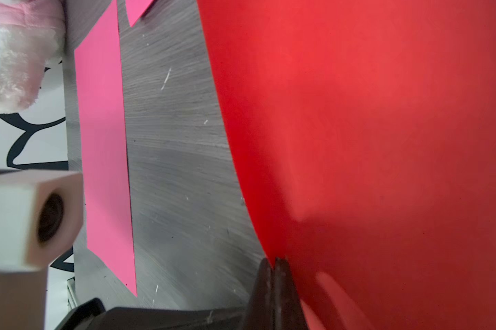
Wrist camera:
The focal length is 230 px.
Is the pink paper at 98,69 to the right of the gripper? No.
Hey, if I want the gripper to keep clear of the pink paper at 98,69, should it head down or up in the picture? Down.
